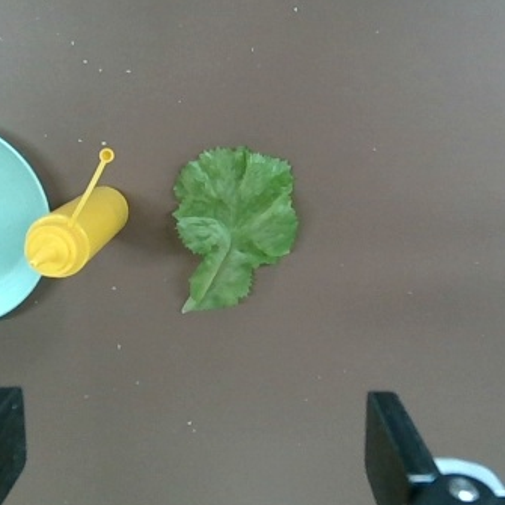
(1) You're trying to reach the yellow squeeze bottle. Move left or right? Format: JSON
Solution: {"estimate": "left"}
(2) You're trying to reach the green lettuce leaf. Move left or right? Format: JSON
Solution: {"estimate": "right"}
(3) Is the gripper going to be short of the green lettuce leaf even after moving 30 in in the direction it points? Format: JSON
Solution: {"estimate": false}
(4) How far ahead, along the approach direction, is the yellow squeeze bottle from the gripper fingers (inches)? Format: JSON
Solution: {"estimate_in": 10.1}
